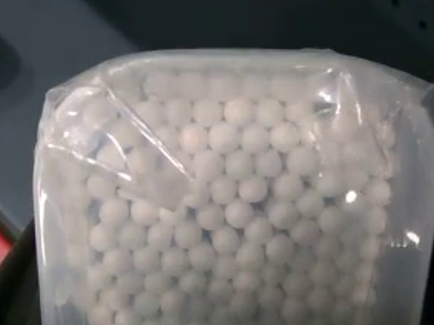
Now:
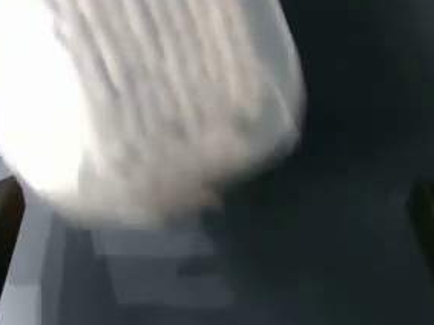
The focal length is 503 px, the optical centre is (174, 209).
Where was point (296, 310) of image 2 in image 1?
hidden
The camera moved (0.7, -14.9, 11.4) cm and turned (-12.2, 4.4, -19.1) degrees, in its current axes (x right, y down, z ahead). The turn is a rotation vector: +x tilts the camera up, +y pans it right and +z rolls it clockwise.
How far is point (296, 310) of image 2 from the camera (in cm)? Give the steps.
In image 1: hidden, so can't triangulate
Depth by eye ~ 20.2 cm
